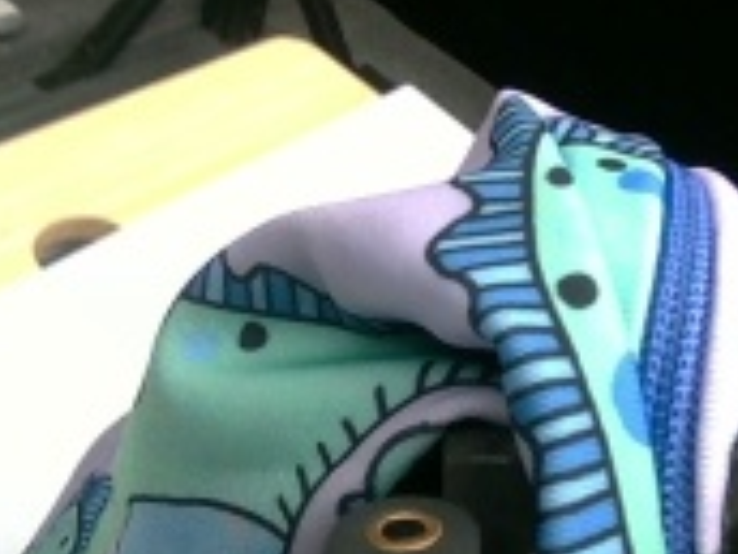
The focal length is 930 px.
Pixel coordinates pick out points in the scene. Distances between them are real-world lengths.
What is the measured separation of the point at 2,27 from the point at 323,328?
1.64 metres

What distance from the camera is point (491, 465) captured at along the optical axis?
0.08 meters

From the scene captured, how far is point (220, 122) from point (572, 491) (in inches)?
21.79

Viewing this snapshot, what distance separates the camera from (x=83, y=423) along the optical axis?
1.412 feet

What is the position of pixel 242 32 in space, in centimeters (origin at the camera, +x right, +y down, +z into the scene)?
(-21.3, -42.8, 171.2)

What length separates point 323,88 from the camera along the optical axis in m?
0.66

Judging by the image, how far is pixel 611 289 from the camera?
8.2 centimetres

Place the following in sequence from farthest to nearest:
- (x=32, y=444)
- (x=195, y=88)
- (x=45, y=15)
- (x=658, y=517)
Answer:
(x=45, y=15) > (x=195, y=88) > (x=32, y=444) > (x=658, y=517)

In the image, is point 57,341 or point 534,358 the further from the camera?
point 57,341

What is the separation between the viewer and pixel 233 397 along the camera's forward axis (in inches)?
3.75

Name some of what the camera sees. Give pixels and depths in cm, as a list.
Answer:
- cloth (568, 298): 8.2 cm

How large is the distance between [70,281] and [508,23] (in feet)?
3.64

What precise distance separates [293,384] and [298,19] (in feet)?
5.67

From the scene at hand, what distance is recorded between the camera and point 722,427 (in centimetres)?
7.8

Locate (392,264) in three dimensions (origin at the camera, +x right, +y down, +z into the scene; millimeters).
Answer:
(3, -1, 89)

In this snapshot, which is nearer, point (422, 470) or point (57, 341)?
point (422, 470)

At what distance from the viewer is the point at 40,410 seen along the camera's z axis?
430 millimetres

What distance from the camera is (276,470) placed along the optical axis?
93 millimetres
